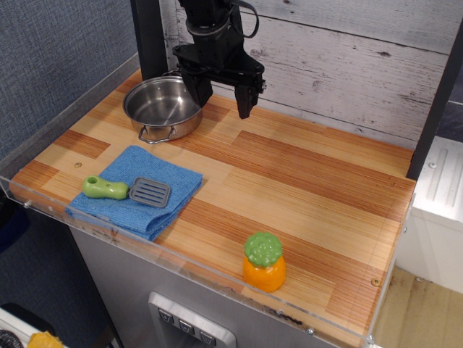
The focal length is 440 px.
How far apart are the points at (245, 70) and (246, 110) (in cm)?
4.8
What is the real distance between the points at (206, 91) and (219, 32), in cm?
10.8
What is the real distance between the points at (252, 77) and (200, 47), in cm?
5.8
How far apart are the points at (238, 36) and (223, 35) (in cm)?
3.0
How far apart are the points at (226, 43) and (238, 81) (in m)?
0.040
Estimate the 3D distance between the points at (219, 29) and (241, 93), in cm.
7.0
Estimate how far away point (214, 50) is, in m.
0.409
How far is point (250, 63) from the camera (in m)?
0.423
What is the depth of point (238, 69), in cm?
42.1
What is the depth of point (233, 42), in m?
0.426
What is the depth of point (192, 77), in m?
0.456
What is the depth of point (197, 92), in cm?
47.4
